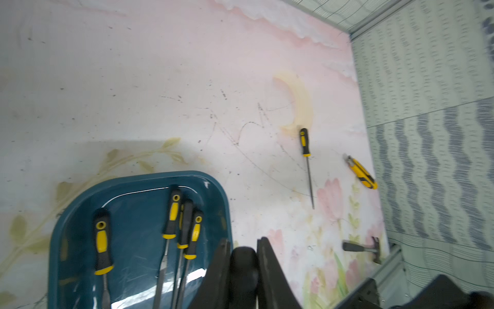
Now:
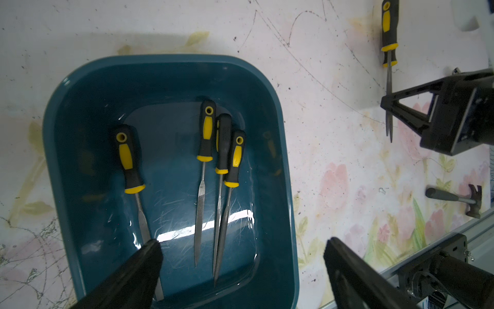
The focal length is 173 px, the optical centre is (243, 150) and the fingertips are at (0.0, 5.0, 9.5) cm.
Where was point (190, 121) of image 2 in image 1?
[160, 205]
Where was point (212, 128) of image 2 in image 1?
[177, 211]
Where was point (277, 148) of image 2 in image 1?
[226, 224]
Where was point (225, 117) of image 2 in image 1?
[188, 202]
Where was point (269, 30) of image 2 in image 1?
[224, 135]
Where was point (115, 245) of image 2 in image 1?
out of view
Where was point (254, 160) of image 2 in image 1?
[209, 233]
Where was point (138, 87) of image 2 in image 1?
[123, 186]
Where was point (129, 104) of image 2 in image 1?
[111, 194]
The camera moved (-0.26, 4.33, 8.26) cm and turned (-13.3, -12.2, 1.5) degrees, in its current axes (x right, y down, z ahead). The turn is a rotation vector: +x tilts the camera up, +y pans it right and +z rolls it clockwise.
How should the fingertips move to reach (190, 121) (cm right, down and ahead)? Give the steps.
Match in image 1: (160, 205)
Lens distortion: small, but non-square pixels can throw off triangulation
Depth by eye ≈ 19.0 cm
Right of the camera ≈ -5.8 cm
Down from the camera ≈ -2.9 cm
Offset = (right, down, depth) − fingertips = (-5.8, -2.9, 19.0) − (0.0, 5.0, 9.5) = (-5.8, -7.9, 9.5) cm
Between the fingers? no
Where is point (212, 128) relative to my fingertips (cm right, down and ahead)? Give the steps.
Match in image 1: (177, 211)
Lens distortion: small, but non-square pixels can throw off triangulation
Depth by eye ≈ 18.5 cm
Right of the camera ≈ -3.3 cm
Down from the camera ≈ -2.2 cm
Offset = (right, down, depth) − fingertips = (-3.3, -2.2, 18.5) − (0.0, 5.0, 9.5) = (-3.3, -7.2, 9.0) cm
Between the fingers? no
